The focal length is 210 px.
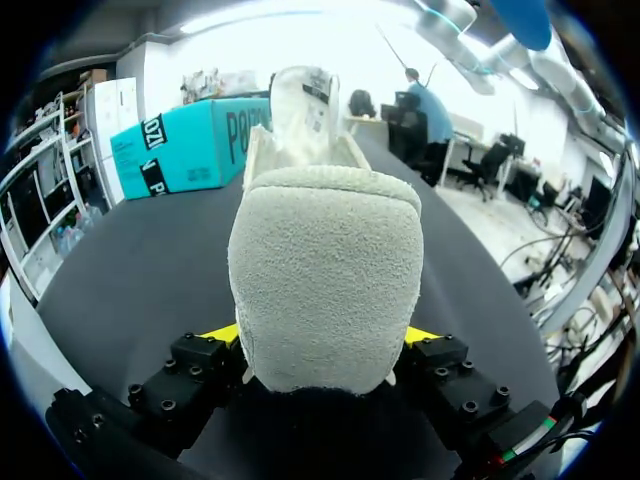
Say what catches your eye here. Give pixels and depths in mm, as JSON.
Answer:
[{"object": "teal shoebox", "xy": [191, 145], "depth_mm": 276}]

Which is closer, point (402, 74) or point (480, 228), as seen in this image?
point (480, 228)

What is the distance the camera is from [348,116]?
100.94 inches

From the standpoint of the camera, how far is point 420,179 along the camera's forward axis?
1.327ft

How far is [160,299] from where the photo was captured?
145 millimetres

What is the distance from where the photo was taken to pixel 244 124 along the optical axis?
0.38m

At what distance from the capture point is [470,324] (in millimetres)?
135

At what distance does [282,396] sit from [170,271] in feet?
0.58

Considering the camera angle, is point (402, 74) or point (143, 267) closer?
point (143, 267)

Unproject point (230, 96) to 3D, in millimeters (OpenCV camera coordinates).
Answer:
(-1191, -1955, 2059)

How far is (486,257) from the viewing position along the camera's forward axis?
0.20 meters

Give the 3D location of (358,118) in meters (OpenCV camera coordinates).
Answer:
(0.455, -1.582, 2.250)

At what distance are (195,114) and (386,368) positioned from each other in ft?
1.25

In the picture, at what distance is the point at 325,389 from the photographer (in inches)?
2.58

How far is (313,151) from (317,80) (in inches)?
2.38

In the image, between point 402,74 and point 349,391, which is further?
point 402,74

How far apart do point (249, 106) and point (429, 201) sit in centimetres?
43.5

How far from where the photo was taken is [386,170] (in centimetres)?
42.9
